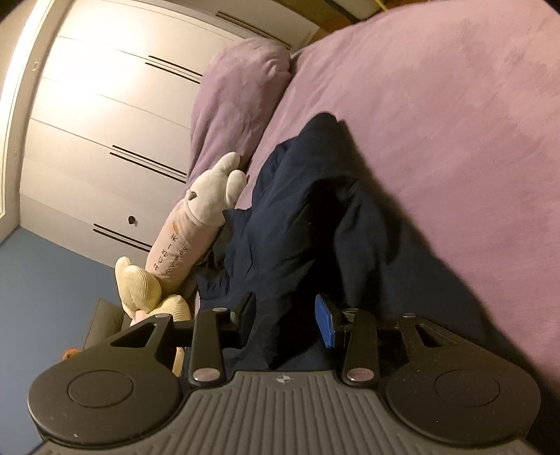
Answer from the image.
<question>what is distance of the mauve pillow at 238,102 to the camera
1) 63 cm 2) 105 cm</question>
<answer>1</answer>
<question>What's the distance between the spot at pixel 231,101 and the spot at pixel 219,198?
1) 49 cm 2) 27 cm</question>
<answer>2</answer>
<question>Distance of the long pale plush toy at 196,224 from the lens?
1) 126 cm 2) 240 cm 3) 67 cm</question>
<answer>3</answer>
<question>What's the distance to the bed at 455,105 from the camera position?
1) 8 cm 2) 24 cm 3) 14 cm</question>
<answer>3</answer>
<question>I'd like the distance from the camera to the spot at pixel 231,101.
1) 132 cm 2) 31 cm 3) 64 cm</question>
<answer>3</answer>
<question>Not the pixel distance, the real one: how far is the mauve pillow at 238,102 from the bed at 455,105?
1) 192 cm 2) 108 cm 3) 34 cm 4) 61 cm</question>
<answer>4</answer>
